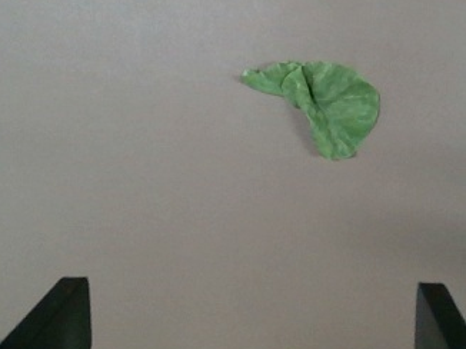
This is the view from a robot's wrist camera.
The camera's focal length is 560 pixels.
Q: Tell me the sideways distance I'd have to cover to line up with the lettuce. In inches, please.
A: 1.7 inches right
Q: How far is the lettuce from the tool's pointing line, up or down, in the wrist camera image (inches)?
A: 0.8 inches up
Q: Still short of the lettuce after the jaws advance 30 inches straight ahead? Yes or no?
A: No
